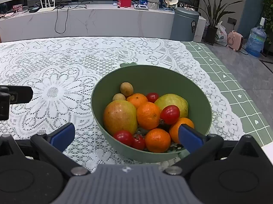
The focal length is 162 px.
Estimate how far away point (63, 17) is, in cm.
147.7
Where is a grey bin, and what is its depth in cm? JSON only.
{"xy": [185, 25], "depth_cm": 137.8}
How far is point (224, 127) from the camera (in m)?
0.310
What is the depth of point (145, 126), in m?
0.257
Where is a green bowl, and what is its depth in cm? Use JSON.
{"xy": [151, 77], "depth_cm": 33.0}
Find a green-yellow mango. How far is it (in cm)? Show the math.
Position in the image: (172, 102)
Opposite edges: (158, 98), (188, 110)
Apparent size = √((188 − 158)² + (110 − 98)²) = 32 px
Actual size ≈ 6.0 cm
Distance from the camera = focal length × actual size / apparent size = 162 × 6.0 / 32 = 30.4 cm
